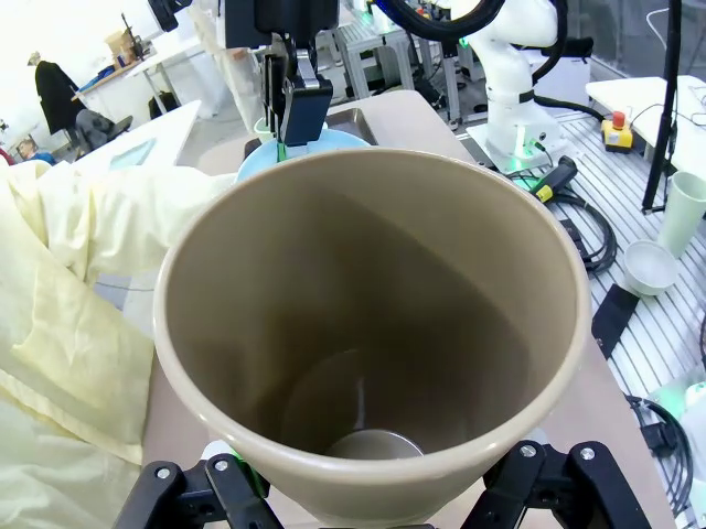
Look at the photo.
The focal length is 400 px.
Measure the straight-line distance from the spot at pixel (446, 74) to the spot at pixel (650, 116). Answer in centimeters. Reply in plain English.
The straight-line distance between the spot at pixel (446, 74) and the spot at pixel (650, 116) is 157 cm.
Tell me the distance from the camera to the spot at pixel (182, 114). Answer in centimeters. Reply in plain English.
The camera is separated from the spot at pixel (182, 114) by 135 cm.
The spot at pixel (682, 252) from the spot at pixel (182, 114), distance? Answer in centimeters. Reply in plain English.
Taking depth into account, the spot at pixel (682, 252) and the spot at pixel (182, 114) are 160 cm apart.
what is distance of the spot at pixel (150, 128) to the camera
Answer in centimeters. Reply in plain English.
From the lens, the spot at pixel (150, 128) is about 135 cm away.
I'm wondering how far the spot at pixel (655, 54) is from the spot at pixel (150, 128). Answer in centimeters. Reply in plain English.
A string stretched from the spot at pixel (150, 128) to the spot at pixel (655, 54) would measure 366 cm.
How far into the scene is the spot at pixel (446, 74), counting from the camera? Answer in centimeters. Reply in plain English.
The camera is separated from the spot at pixel (446, 74) by 217 cm.
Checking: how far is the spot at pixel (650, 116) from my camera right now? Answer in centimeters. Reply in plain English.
From where the picture was taken, the spot at pixel (650, 116) is about 82 cm away.
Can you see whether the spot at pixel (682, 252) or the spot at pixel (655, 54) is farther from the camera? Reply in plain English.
Of the pair the spot at pixel (682, 252) and the spot at pixel (655, 54), the one farther out is the spot at pixel (655, 54).
